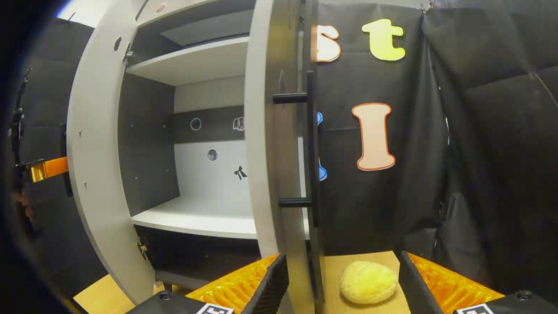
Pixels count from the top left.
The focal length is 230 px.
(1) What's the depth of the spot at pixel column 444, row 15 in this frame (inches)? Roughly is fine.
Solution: Seen from the camera, the spot at pixel column 444, row 15 lies at a depth of 6 inches.
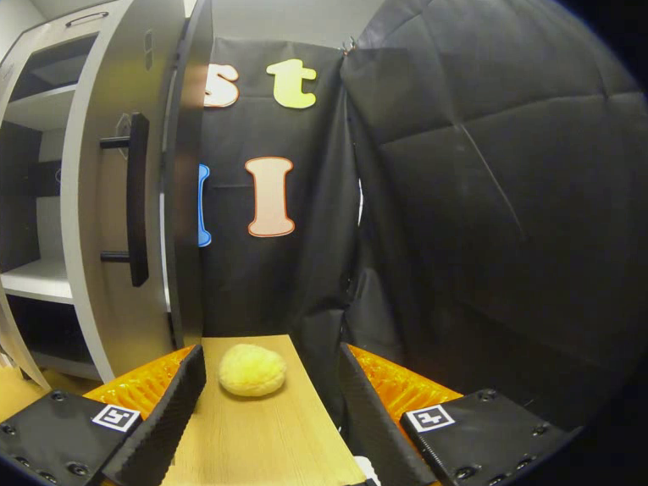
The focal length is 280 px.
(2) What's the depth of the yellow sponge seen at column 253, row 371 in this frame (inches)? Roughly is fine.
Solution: Seen from the camera, the yellow sponge seen at column 253, row 371 lies at a depth of 7 inches.
